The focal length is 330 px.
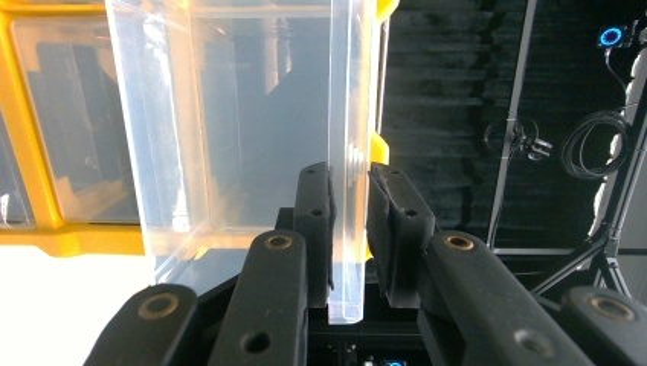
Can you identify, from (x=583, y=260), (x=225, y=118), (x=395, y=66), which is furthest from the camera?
(x=395, y=66)

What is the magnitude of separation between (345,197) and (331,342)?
4.235 feet

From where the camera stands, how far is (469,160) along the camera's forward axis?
80.86 inches

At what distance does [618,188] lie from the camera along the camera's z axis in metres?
1.188

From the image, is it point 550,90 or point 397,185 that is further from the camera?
point 550,90

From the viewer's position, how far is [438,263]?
68 mm

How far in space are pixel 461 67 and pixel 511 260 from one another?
1.257m

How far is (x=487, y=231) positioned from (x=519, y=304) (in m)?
2.369

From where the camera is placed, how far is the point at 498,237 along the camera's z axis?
2194mm

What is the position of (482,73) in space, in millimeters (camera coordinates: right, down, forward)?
(939, -638, 1935)

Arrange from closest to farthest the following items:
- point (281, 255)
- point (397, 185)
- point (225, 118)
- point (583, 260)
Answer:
point (281, 255) → point (397, 185) → point (225, 118) → point (583, 260)

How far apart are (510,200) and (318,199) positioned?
94.01 inches

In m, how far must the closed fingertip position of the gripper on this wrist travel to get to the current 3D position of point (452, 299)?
0.056

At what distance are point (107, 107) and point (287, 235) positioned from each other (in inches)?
6.35

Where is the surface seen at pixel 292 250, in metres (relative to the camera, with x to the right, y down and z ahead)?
(-0.006, 0.014, 0.070)

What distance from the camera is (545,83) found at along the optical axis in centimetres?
192.4

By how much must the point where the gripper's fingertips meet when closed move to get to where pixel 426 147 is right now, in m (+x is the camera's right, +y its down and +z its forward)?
(0.624, -0.223, 1.910)

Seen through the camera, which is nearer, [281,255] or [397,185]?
[281,255]

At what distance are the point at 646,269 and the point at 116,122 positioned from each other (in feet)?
10.378

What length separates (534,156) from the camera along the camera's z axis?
1941 millimetres

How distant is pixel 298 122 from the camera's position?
7.20 inches

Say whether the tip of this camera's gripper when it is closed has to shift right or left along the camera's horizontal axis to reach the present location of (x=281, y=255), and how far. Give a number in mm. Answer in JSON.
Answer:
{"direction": "left", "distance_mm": 17}

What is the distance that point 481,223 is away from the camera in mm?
2166

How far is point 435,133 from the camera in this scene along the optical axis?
2.003 m

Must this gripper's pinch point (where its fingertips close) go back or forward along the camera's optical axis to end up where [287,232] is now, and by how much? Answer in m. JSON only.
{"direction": "back", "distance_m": 0.036}

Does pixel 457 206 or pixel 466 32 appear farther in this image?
pixel 457 206

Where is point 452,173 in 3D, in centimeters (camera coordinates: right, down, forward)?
(81.2, -6.0, 207.4)
